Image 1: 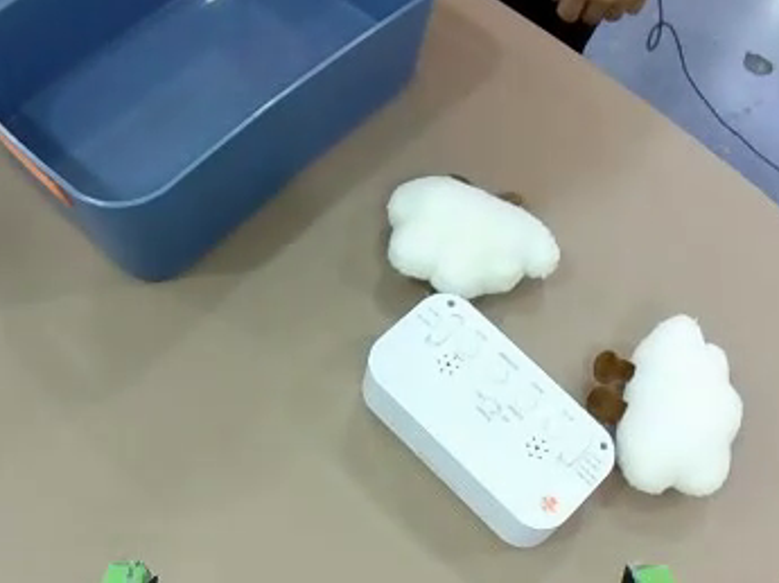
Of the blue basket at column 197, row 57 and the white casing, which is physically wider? blue basket
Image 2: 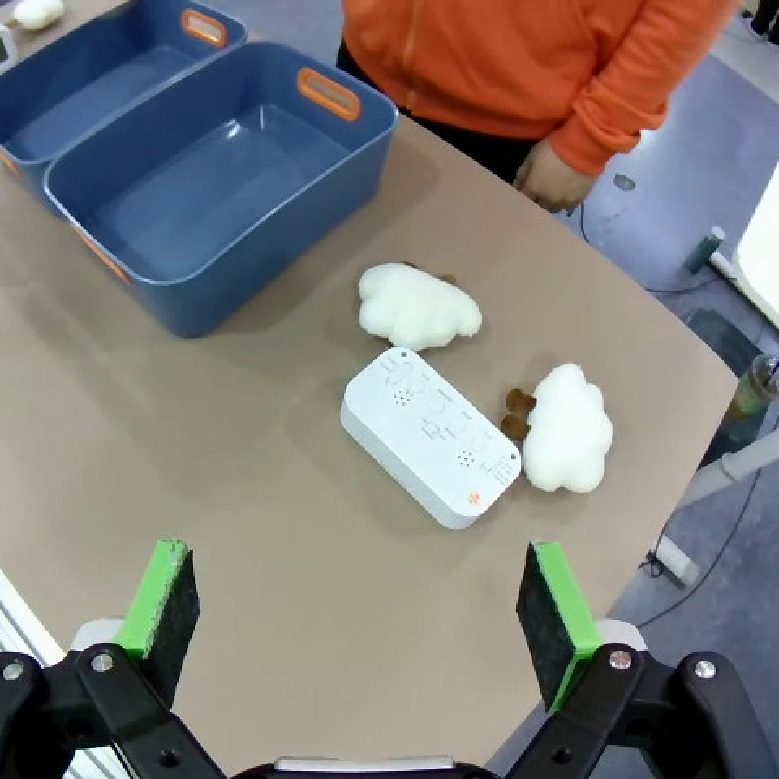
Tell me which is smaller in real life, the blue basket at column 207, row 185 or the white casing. white casing
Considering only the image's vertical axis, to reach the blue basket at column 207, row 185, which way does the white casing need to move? up
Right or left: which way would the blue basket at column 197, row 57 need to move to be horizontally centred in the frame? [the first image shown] right
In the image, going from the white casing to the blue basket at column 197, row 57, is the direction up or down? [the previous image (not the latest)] up
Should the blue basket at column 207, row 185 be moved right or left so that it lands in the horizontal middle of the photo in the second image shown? right
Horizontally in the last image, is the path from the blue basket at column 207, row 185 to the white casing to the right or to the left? right
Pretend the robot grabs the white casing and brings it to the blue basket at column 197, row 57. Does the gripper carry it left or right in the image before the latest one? left
